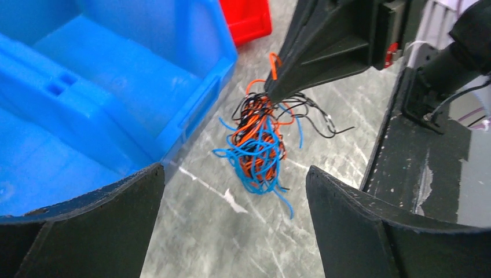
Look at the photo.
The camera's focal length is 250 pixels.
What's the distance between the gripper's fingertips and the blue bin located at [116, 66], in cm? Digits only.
24.5
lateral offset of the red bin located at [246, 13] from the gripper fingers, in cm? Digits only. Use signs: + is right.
+0.5
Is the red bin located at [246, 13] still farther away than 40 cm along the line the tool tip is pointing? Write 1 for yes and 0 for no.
0
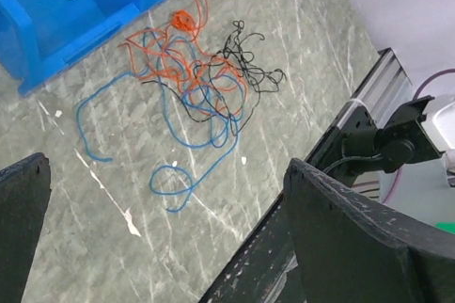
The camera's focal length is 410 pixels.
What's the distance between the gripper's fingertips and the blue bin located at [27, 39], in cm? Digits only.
20.0
